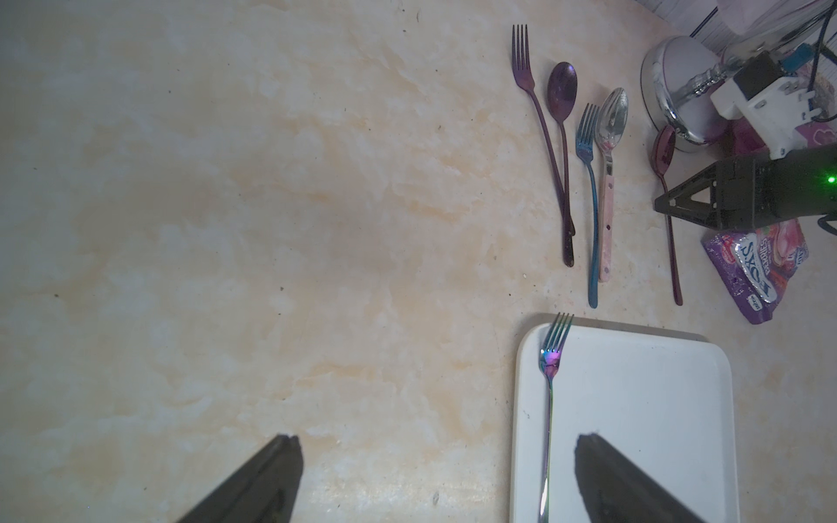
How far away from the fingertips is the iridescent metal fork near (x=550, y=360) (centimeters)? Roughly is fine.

21cm

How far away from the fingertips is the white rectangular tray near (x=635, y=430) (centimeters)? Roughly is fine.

32cm

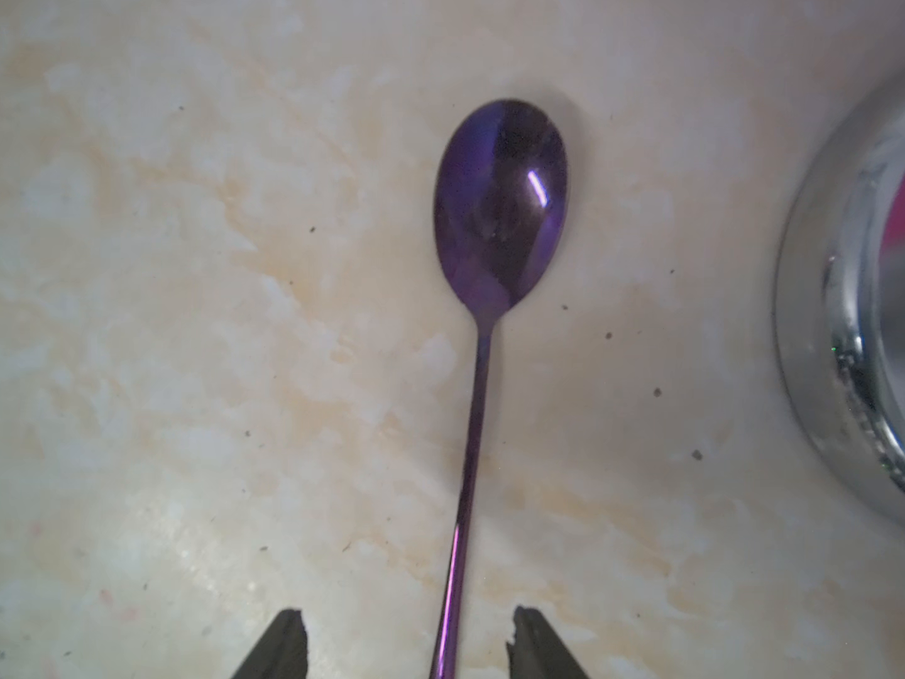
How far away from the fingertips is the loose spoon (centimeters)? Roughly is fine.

11cm

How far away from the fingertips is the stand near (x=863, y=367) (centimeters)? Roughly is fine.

13cm

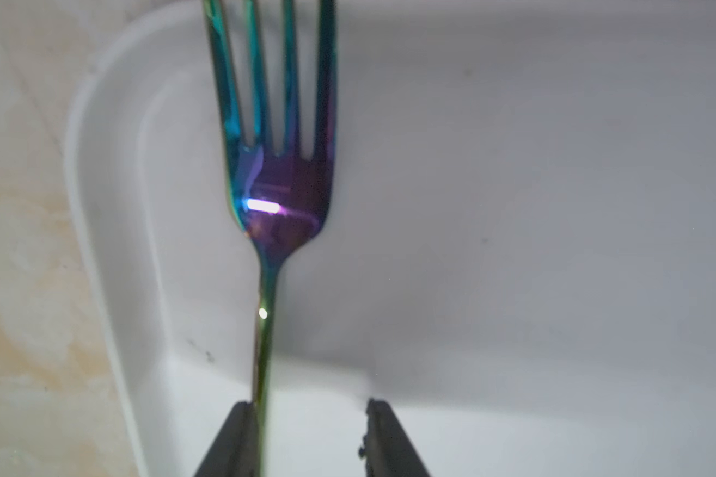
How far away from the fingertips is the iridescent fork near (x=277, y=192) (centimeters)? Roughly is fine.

6cm

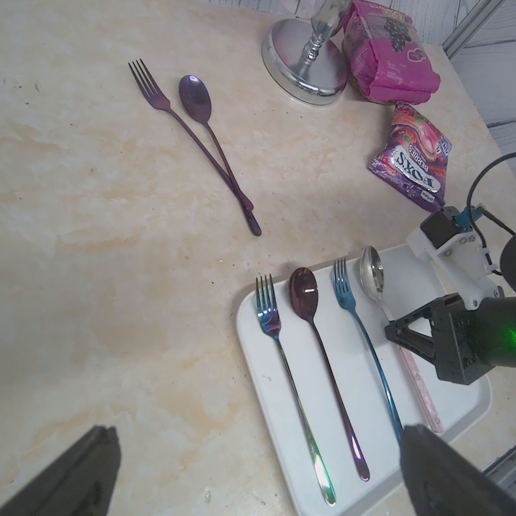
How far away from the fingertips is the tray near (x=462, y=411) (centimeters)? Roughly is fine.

38cm

